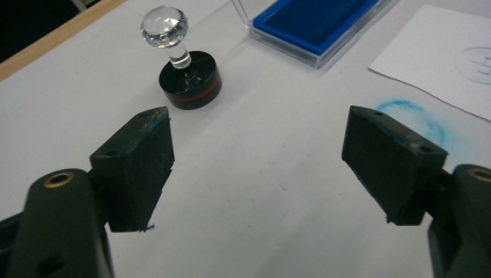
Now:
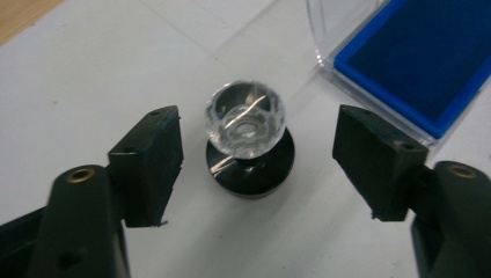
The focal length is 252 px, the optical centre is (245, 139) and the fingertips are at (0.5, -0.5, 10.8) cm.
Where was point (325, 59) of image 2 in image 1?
[249, 23]
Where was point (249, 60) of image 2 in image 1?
[204, 37]
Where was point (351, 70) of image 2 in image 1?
[266, 26]
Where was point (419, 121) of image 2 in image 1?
[307, 46]
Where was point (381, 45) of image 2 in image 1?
[289, 10]
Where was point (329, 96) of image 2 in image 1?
[255, 48]
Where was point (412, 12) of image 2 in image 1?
out of view
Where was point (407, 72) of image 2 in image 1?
[304, 22]
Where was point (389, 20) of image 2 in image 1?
out of view
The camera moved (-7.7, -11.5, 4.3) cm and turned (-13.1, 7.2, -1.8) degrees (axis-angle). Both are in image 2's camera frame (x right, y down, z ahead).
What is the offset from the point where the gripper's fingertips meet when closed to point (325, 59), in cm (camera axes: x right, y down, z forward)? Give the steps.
Same point in image 1: (249, 23)
Lens distortion: small
Corrected for the turn = (249, 23) rotated by (13.1, -7.2, 1.8) degrees = (221, -58)
Parallax in y = -58 - 59 = -117 px
Pixels from centre = -58 - 139 = -197 px
Depth = (focal length × move down - pixels from centre × move ahead) / parallax = (252 × (-11.5) - (-197) × 4.3) / (-117) = (-2898 - (-847.1)) / (-117) = -2050.9 / (-117) = 17.5 cm
Right of the camera = (x - centre x) × depth / focal length = (325 - 245) × 17.5 / 252 = 5.6 cm
Down from the camera = (y - centre y) × depth / focal length = (59 - 139) × 17.5 / 252 = -5.6 cm
Offset = (right, down, depth) - fingertips = (5.6, -5.6, 17.5) - (0.5, -0.5, 10.8) = (5.1, -5.1, 6.7) cm
Between the fingers? no
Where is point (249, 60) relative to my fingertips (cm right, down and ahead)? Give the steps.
Same point in image 1: (204, 37)
Lens distortion: small
Corrected for the turn = (204, 37) rotated by (13.1, -7.2, 1.8) degrees = (167, -45)
Parallax in y = -45 - 60 = -105 px
Pixels from centre = -45 - 139 = -184 px
Depth = (focal length × move down - pixels from centre × move ahead) / parallax = (252 × (-11.5) - (-184) × 4.3) / (-105) = (-2898 - (-791.2)) / (-105) = -2106.8 / (-105) = 20.1 cm
Right of the camera = (x - centre x) × depth / focal length = (249 - 245) × 20.1 / 252 = 0.3 cm
Down from the camera = (y - centre y) × depth / focal length = (60 - 139) × 20.1 / 252 = -6.3 cm
Offset = (right, down, depth) - fingertips = (0.3, -6.3, 20.1) - (0.5, -0.5, 10.8) = (-0.2, -5.8, 9.3) cm
Between the fingers? no
